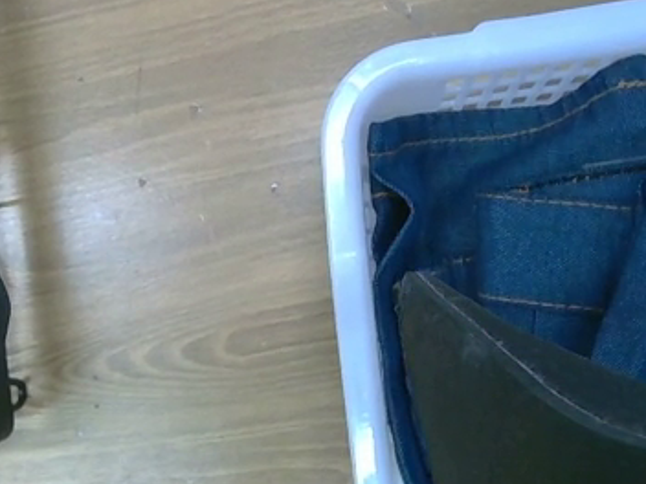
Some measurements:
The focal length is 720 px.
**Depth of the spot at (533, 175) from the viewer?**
~0.291 meters

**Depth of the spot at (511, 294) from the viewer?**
~0.276 meters

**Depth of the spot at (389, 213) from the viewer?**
~0.284 meters

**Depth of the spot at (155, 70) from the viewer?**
~0.380 meters

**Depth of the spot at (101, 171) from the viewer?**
~0.381 meters

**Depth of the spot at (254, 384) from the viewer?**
~0.380 meters

